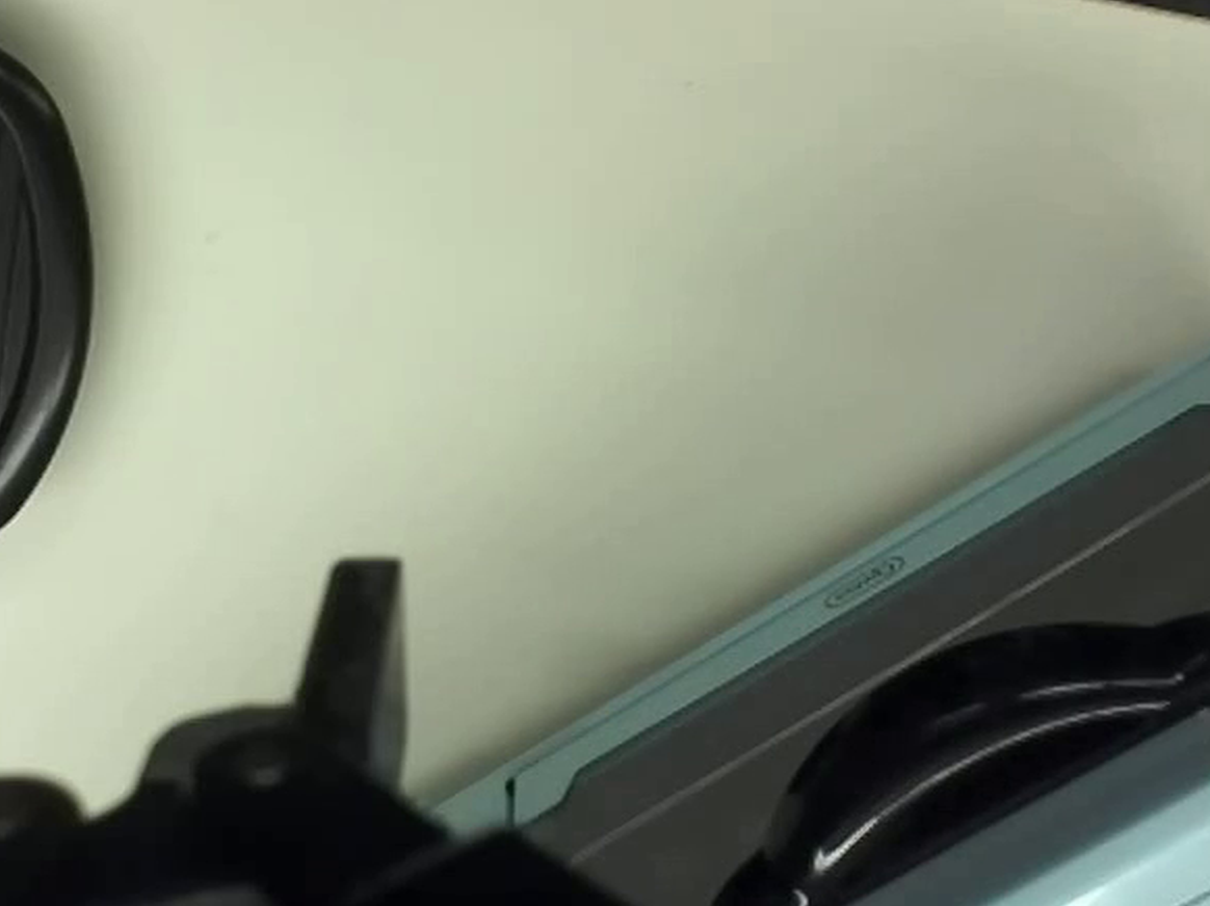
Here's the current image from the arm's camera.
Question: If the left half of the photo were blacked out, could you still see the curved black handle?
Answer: Yes

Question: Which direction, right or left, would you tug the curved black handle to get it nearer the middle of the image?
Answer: Left

